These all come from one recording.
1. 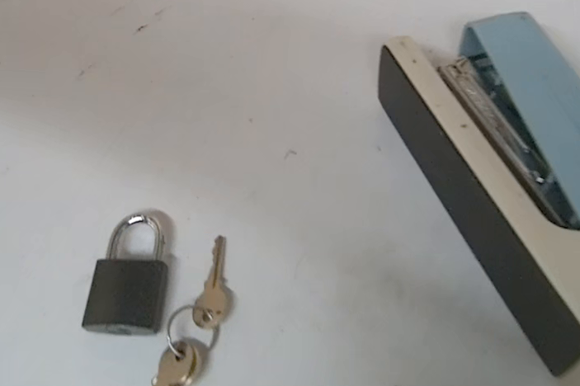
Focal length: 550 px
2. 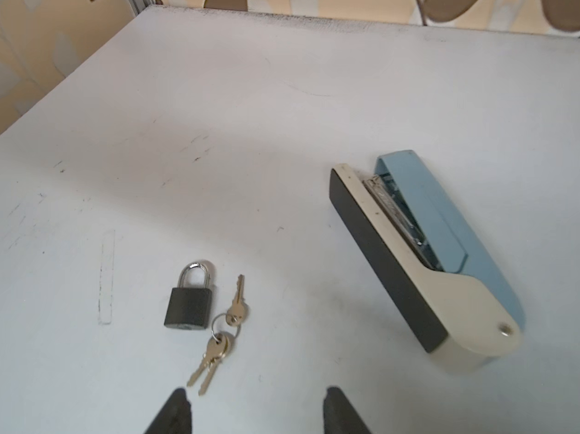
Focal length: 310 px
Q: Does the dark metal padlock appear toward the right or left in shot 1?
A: Left
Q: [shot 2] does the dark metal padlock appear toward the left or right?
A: Left
